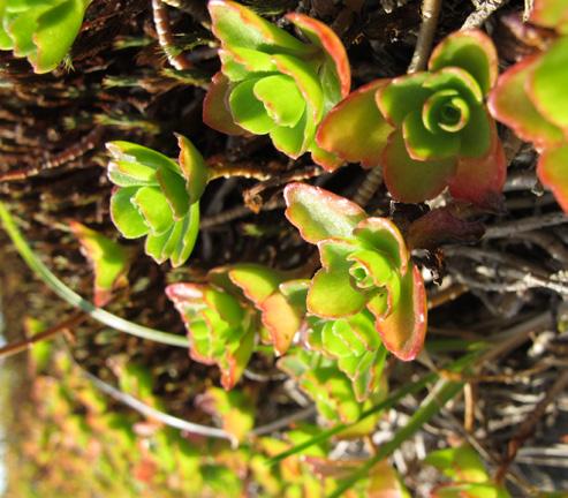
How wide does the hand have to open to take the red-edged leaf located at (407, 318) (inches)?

0.4 inches.

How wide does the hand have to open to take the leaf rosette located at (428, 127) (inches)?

1.1 inches.

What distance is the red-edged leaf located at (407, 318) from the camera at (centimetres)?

18.1 centimetres.

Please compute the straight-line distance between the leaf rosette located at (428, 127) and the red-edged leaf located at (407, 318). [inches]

1.4 inches.

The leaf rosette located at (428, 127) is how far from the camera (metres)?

0.167 metres.

